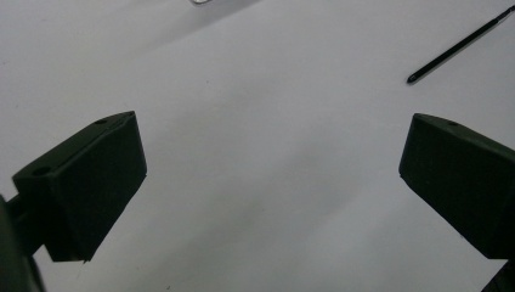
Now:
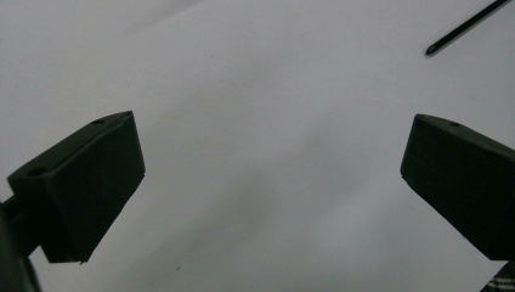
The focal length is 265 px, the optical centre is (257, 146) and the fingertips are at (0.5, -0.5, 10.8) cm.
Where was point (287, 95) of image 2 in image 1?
[278, 118]
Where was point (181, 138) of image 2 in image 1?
[176, 157]
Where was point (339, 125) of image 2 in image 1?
[327, 147]
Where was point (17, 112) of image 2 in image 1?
[16, 131]
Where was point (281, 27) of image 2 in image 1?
[273, 56]
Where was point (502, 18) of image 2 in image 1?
[476, 50]
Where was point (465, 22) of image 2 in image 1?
[444, 53]
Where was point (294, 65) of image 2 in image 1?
[285, 90]
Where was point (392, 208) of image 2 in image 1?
[382, 222]
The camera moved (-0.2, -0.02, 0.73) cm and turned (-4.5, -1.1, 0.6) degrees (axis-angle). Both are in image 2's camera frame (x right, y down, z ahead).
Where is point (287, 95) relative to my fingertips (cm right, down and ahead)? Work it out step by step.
Same point in image 1: (278, 118)
Lens distortion: small
Without the rotation = (278, 118) rotated by (4.5, 1.1, -0.6) degrees = (283, 96)
Disparity in x = 283 - 287 = -4 px, too small to triangulate
Estimated depth ~ 17.7 cm
Right of the camera = (x - centre x) * depth / focal length = (287 - 257) * 17.7 / 265 = 2.0 cm
Down from the camera = (y - centre y) * depth / focal length = (95 - 146) * 17.7 / 265 = -3.4 cm
From the fingertips = (right, down, depth) - fingertips = (2.0, -3.4, 17.7) - (0.5, -0.5, 10.8) = (1.5, -2.9, 6.9) cm
Between the fingers? no
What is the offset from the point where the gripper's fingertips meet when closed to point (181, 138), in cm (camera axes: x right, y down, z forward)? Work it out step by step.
Same point in image 1: (176, 157)
Lens distortion: small
Without the rotation = (176, 157) rotated by (4.5, 1.1, -0.6) degrees = (182, 137)
Disparity in x = 182 - 181 = 1 px, too small to triangulate
Estimated depth ~ 16.7 cm
Right of the camera = (x - centre x) * depth / focal length = (181 - 257) * 16.7 / 265 = -4.8 cm
Down from the camera = (y - centre y) * depth / focal length = (138 - 146) * 16.7 / 265 = -0.5 cm
From the fingertips = (right, down, depth) - fingertips = (-4.8, -0.5, 16.7) - (0.5, -0.5, 10.8) = (-5.3, 0.0, 5.9) cm
Between the fingers? no
